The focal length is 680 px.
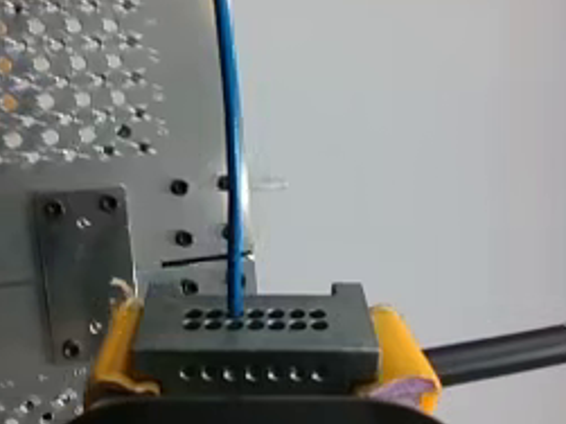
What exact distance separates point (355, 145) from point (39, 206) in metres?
0.756

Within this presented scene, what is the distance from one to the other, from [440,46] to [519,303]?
469 mm

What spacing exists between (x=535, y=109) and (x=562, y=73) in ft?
0.265

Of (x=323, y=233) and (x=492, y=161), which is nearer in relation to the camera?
(x=323, y=233)

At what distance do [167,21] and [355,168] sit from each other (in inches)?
28.04

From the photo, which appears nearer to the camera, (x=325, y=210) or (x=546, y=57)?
(x=325, y=210)

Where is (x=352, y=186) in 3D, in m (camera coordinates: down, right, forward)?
(-0.041, 0.110, 1.082)

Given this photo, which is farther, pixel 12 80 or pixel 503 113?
pixel 503 113

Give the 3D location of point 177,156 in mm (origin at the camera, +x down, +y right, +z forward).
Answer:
(-33, -63, 399)

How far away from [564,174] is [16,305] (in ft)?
3.536

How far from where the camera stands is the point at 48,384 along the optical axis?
0.382 metres

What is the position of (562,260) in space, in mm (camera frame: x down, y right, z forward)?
(87, 498, 1245)

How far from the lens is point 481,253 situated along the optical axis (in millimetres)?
1180

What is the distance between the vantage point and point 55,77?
0.374 meters

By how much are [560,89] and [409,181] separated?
330 millimetres

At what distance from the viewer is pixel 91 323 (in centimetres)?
38.4

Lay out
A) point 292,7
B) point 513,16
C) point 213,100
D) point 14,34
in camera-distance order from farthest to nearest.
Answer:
1. point 513,16
2. point 292,7
3. point 213,100
4. point 14,34

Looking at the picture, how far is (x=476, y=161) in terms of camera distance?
1.162 metres

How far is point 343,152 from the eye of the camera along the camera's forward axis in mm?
1073

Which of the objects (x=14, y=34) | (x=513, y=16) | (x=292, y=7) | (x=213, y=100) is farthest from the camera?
(x=513, y=16)

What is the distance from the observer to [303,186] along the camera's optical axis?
1.054 m

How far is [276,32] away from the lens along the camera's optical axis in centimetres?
102.0

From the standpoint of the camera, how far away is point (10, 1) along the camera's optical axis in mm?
364
